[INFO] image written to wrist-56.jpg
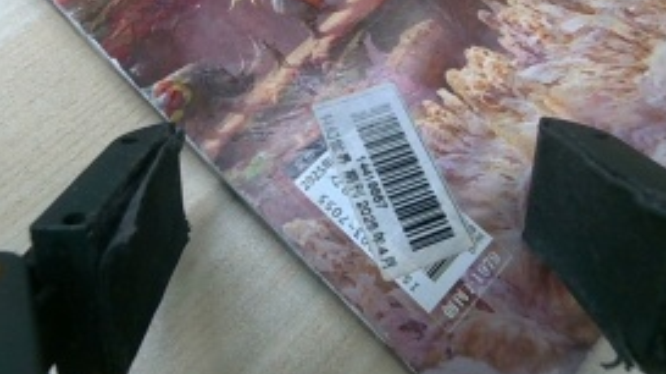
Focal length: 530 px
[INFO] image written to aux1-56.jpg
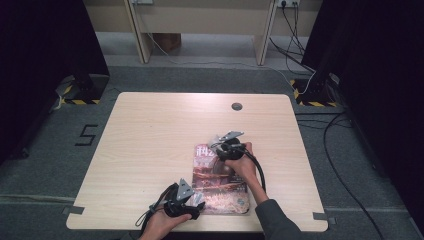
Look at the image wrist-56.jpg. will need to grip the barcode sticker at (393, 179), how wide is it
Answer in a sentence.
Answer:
It measures about 19 millimetres.
